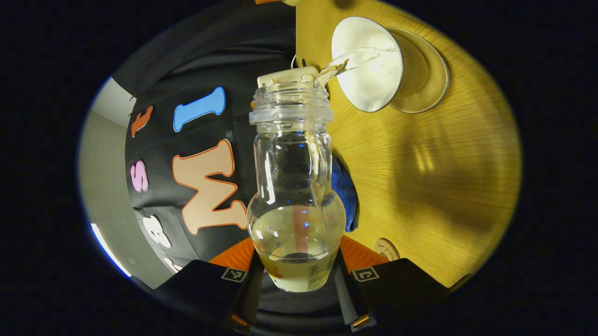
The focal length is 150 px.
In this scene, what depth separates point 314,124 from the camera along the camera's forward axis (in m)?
0.071

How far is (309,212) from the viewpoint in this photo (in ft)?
0.251

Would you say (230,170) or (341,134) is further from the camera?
(230,170)

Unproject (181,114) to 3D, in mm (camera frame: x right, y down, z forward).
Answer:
(-496, -271, 441)

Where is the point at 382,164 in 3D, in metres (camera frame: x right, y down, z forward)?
(0.133, -0.011, 0.214)

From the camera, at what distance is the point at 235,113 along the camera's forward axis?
456 mm

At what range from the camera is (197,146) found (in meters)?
0.449

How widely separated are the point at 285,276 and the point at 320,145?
10.5 centimetres

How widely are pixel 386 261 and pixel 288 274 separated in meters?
0.070

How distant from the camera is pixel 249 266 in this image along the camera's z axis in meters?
0.075

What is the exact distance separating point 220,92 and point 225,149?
259mm

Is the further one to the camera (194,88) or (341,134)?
(194,88)

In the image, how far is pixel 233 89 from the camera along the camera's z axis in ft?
1.429

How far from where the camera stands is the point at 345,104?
276mm

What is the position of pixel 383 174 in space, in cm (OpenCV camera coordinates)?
(13.7, 0.7, 21.7)

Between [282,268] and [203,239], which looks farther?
[203,239]

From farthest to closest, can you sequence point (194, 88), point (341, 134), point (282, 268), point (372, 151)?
1. point (194, 88)
2. point (341, 134)
3. point (372, 151)
4. point (282, 268)

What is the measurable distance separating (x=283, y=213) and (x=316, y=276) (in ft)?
0.227

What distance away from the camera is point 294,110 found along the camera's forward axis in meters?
0.066

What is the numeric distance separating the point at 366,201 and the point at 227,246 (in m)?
0.517

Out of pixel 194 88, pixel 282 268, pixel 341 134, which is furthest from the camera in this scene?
pixel 194 88

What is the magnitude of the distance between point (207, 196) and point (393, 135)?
55.1cm

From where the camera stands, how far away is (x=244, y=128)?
464 mm
